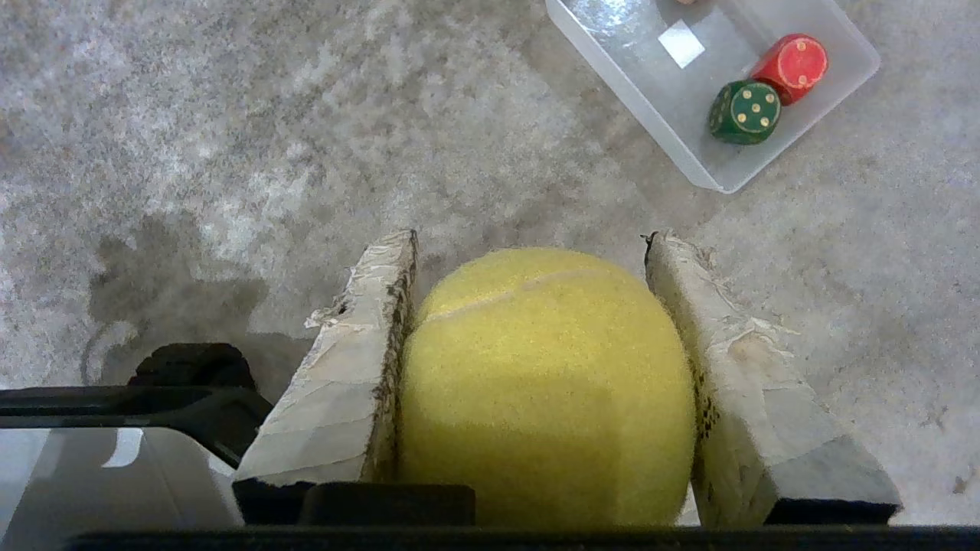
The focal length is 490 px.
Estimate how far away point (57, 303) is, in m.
0.567
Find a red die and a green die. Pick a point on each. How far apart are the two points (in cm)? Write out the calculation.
Red die: at (791, 67), depth ≈ 45.1 cm
Green die: at (743, 117), depth ≈ 45.7 cm
Gap in the image plane ≈ 6.1 cm
Depth gap = 45.7 − 45.1 = 0.6 cm
Distance = √(gap in the image plane² + depth gap²) = √(6.1² + 0.6²) = 6.1 cm
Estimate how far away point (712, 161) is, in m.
0.509
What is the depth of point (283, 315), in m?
0.555
